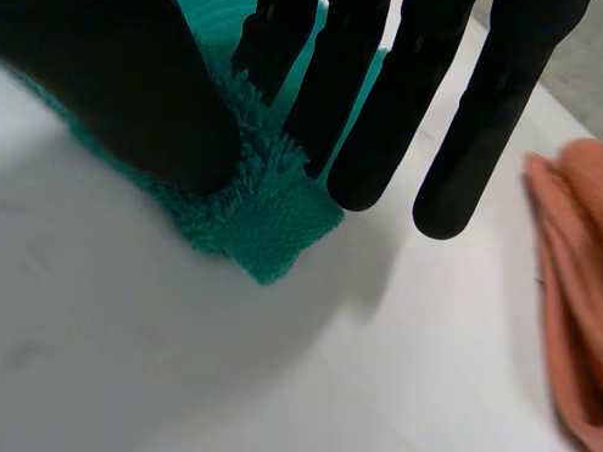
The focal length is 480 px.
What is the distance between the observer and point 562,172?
28.2 cm

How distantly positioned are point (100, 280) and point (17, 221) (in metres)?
0.021

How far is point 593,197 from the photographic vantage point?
9.64 inches

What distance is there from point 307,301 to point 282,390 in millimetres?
29

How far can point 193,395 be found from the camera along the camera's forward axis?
102 mm

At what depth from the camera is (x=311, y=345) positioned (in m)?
0.128

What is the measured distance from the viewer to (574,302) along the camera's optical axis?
204 mm

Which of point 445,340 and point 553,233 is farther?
point 553,233

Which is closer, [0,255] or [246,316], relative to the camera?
[0,255]

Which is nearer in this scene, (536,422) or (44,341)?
(44,341)

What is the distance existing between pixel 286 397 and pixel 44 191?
0.074 metres

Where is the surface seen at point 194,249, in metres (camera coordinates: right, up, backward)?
(-0.028, -0.006, -0.124)

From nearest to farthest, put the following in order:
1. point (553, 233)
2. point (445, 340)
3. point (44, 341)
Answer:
point (44, 341), point (445, 340), point (553, 233)

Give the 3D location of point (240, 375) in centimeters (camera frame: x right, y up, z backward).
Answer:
(-1.4, -3.5, -11.1)

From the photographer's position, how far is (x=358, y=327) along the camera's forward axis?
14.3 centimetres

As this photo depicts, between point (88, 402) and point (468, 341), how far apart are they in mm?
128

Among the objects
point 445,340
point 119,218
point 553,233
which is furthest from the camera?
point 553,233

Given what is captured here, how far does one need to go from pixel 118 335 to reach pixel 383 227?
108 mm

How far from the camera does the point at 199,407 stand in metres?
0.101

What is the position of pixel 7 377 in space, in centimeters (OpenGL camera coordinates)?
(-5.2, -2.7, -8.4)

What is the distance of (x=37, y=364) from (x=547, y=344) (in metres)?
0.184

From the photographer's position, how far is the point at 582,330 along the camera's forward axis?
194 mm

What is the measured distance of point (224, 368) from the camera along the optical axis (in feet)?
0.360
